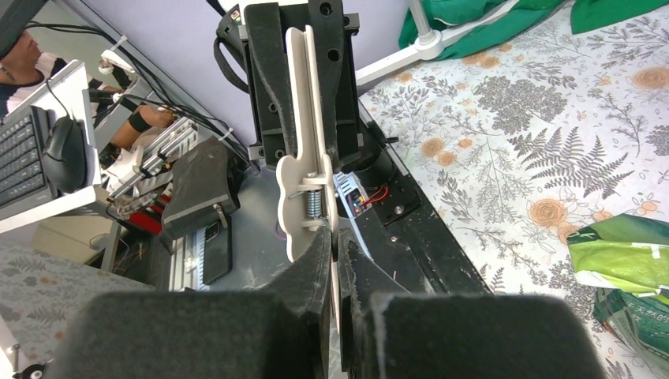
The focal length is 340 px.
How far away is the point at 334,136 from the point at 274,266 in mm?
509

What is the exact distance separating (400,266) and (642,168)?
318 mm

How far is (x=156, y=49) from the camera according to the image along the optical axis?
63.8 centimetres

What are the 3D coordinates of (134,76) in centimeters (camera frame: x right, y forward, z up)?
(-39.4, 65.5, 22.5)

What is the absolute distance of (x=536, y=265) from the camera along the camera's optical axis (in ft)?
1.335

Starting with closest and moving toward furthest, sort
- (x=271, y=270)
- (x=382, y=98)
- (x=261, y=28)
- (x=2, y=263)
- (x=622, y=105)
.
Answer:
(x=261, y=28) < (x=622, y=105) < (x=271, y=270) < (x=382, y=98) < (x=2, y=263)

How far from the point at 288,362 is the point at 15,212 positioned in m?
0.733

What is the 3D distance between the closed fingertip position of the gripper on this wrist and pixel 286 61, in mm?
103

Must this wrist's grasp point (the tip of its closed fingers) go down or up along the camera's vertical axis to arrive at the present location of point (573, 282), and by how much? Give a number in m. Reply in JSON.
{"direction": "down", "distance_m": 0.081}

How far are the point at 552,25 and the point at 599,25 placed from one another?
0.072m

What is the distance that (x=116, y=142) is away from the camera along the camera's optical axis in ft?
4.013

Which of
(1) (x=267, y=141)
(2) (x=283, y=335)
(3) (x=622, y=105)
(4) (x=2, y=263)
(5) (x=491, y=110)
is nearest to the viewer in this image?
(2) (x=283, y=335)

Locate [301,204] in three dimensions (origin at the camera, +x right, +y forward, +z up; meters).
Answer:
(-0.016, 0.147, -0.005)

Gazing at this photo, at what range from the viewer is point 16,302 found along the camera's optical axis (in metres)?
1.586

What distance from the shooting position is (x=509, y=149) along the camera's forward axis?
0.509 m

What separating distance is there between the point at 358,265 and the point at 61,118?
1.789 ft

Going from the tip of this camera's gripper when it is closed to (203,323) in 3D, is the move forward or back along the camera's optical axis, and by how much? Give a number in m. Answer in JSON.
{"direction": "back", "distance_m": 0.117}

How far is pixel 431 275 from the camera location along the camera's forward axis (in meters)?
0.468

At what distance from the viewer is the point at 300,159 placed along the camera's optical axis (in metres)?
0.145

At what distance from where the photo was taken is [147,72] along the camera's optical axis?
25.49 inches

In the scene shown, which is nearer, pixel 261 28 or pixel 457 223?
pixel 261 28

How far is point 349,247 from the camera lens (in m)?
0.115

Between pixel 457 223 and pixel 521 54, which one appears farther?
pixel 521 54

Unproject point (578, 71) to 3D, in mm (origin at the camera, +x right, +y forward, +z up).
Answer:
(369, 516, 186)

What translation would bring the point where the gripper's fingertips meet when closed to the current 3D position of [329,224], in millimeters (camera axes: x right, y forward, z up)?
(-3, 1, 5)

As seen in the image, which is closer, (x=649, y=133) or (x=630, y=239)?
(x=630, y=239)

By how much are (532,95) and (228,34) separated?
0.473 meters
